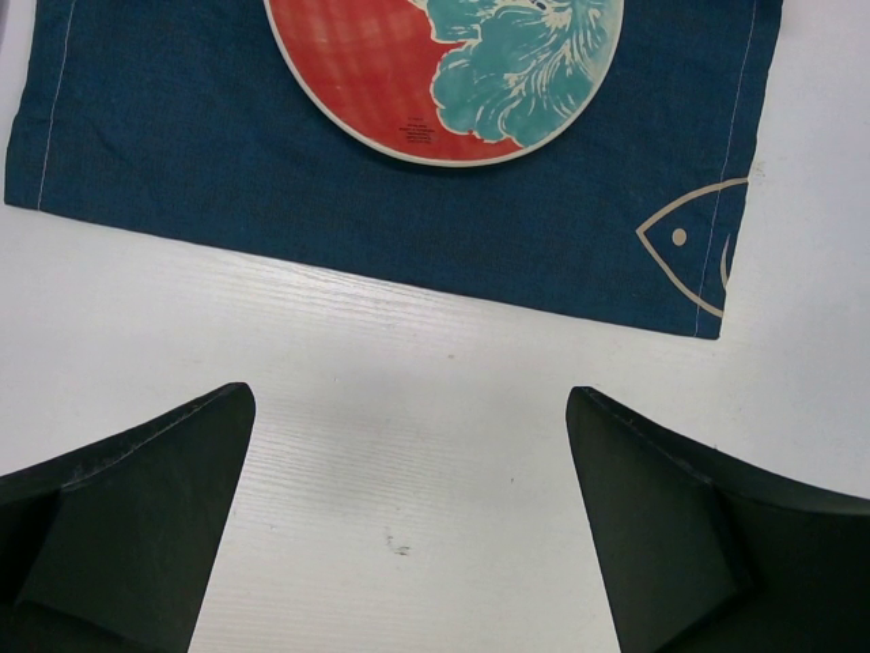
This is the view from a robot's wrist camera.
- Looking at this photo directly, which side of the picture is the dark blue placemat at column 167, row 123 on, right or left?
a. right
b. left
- b
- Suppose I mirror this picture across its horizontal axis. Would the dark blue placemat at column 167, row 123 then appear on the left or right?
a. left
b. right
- a
